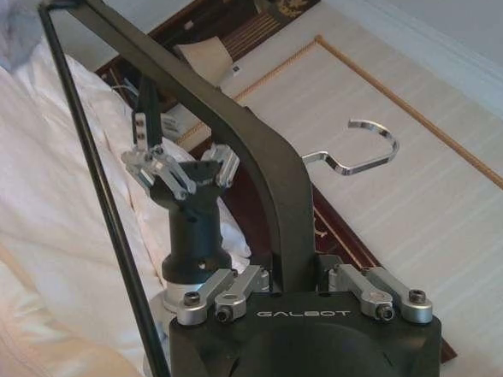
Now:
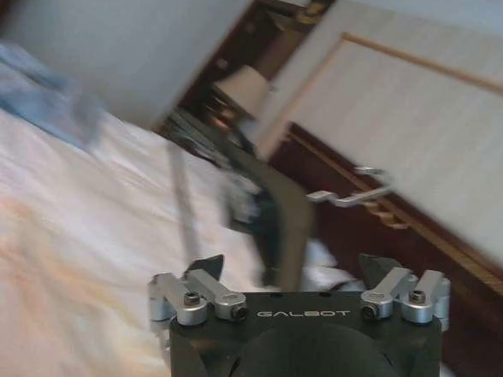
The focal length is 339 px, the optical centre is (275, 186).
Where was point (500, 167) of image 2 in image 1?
[422, 201]
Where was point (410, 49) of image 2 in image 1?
[374, 71]
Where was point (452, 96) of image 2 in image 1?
[398, 126]
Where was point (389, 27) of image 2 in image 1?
[361, 45]
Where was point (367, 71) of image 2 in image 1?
[330, 79]
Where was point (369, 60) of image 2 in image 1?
[335, 70]
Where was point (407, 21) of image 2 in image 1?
[378, 45]
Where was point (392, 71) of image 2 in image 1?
[353, 87]
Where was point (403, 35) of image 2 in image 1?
[371, 56]
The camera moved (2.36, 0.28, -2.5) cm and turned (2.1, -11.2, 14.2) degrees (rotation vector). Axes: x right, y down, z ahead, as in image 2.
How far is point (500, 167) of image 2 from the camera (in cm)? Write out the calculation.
Match in image 1: (422, 201)
Lens distortion: small
Corrected for the turn = (422, 201) rotated by (-2.1, 11.2, -14.2) degrees = (509, 166)
Disparity in x = 509 - 500 = 9 px, too small to triangulate
Estimated depth ≈ 167.1 cm
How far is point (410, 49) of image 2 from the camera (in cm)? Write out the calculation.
Match in image 1: (374, 71)
Lens distortion: small
Corrected for the turn = (374, 71) rotated by (-2.1, 11.2, -14.2) degrees = (416, 47)
Disparity in x = 416 - 410 = 6 px, too small to triangulate
Estimated depth ≈ 221.9 cm
